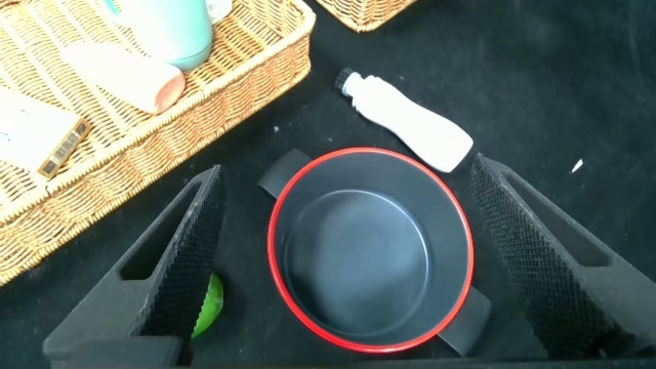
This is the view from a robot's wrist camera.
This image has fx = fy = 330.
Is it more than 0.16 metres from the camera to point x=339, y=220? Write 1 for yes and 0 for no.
1

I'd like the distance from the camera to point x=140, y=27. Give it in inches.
11.8 inches

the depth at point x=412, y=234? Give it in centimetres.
30.5 centimetres

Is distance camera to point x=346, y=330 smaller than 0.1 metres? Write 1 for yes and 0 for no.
0

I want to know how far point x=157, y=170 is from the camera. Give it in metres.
0.303 metres

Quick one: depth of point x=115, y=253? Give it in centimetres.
28.2 centimetres

